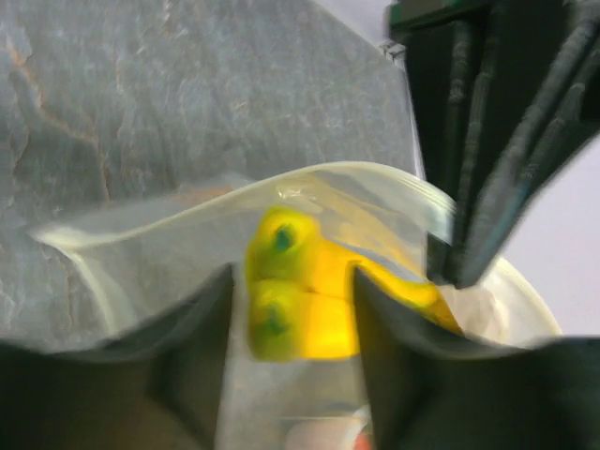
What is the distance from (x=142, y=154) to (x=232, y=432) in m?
0.253

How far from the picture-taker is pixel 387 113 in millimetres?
621

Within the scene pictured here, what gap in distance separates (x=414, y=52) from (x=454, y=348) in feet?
0.306

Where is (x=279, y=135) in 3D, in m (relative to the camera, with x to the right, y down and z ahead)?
(-0.021, -0.104, 0.421)

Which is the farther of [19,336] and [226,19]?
[226,19]

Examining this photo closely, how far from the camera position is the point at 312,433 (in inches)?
12.86

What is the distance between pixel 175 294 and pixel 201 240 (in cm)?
5.3

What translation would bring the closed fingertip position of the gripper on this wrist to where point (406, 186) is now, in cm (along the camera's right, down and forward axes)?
(3.5, -3.3, -3.8)

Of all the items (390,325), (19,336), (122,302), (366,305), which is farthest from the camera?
(122,302)

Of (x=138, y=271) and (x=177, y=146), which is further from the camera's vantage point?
(x=177, y=146)

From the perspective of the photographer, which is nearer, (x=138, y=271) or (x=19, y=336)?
(x=19, y=336)

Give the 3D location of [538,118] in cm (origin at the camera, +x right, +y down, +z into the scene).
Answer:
(7.0, -3.1, 10.5)

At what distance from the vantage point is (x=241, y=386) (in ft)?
1.099

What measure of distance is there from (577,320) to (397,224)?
53.6 centimetres

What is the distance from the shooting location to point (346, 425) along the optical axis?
308 millimetres

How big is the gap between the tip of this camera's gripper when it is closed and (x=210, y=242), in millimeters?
202

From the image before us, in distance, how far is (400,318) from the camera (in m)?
0.091

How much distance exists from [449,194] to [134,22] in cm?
32.1

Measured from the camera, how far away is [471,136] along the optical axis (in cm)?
10.5

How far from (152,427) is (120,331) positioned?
0.233 metres

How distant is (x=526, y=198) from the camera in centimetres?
11.8

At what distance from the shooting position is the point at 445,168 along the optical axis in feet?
0.364

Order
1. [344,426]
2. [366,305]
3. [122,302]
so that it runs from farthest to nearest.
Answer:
[344,426] → [122,302] → [366,305]

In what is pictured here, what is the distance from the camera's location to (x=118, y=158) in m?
0.286

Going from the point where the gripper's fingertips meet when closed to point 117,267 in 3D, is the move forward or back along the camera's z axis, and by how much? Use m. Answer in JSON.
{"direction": "forward", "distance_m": 0.124}

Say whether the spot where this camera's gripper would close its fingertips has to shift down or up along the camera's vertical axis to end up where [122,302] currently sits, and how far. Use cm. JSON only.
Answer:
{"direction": "down", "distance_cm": 3.6}

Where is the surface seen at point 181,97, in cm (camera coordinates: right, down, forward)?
(-10.7, -11.7, 33.5)
